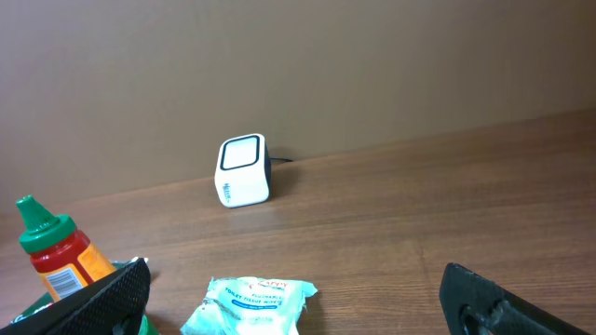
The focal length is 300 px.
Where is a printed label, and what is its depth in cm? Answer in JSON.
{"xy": [96, 264], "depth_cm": 28.5}
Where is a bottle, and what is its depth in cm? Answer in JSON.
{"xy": [69, 261], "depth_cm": 26.5}
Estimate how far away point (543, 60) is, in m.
0.515
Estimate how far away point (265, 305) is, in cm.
28.9
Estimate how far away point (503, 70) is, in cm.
52.8
